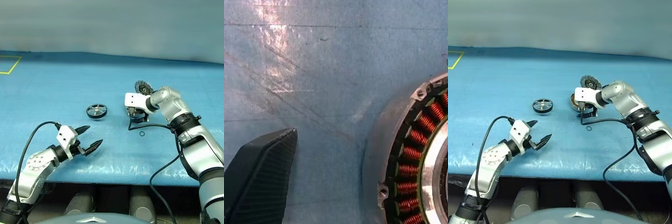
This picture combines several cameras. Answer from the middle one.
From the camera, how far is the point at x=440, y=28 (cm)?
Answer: Approximately 13.3 centimetres
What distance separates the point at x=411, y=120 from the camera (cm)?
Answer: Approximately 10.3 centimetres
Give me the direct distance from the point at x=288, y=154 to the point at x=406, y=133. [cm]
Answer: Approximately 4.2 centimetres
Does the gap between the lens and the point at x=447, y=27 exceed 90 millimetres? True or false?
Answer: True
